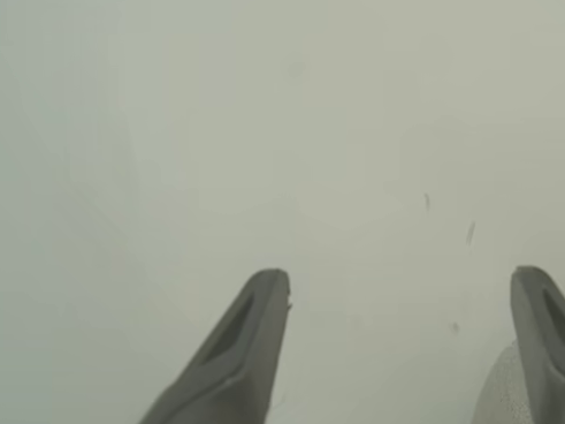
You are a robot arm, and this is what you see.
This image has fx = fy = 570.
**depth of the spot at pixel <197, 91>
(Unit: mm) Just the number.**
472

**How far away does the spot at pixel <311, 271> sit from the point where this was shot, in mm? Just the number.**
495

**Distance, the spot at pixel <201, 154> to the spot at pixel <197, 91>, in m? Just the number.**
0.049

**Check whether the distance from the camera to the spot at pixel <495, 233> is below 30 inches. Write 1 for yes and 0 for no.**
1

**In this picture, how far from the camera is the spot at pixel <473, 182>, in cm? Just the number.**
44.6

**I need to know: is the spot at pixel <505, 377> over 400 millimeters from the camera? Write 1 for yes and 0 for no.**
0

